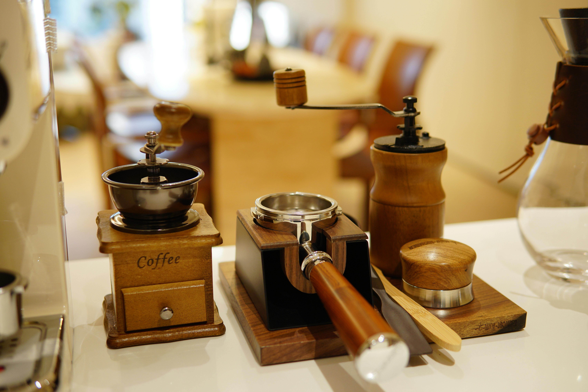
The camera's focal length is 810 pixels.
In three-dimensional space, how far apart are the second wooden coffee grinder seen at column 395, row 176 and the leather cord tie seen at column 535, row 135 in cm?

13.5

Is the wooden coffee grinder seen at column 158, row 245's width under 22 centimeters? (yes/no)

yes

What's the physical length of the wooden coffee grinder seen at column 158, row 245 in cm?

17.5

